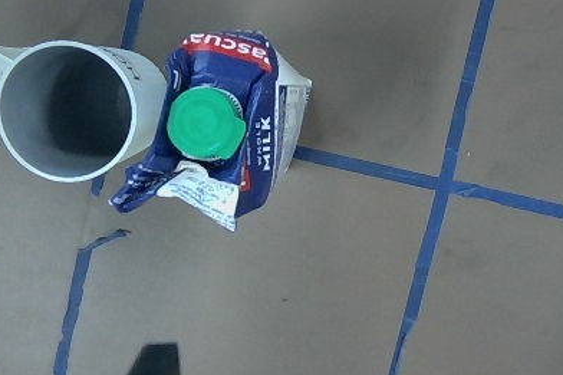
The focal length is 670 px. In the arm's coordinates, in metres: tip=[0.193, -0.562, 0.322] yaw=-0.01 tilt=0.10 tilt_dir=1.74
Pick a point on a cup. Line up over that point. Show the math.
Cup: at (78, 105)
Going straight down, the gripper lands at: (355, 187)
Offset right in the picture ~ -0.200 m
Offset up in the picture ~ 0.064 m
Picture right, in the arm's axes = (cos(yaw), sin(yaw)) = (cos(-0.01), sin(-0.01)) = (1.000, -0.010)
Picture up, in the arm's axes = (-sin(yaw), cos(yaw)) = (0.010, 1.000)
Move = offset right * picture right + offset up * picture up = -0.200 * (1.000, -0.010) + 0.064 * (0.010, 1.000) = (-0.199, 0.066) m
Goal = tip + move = (0.193, -0.562) + (-0.199, 0.066) = (-0.006, -0.496) m
Length of the move = sqrt((-0.199)**2 + 0.066**2) = 0.210 m
Lined up before moving (within 0.02 m)? 0.210 >= 0.02, so no
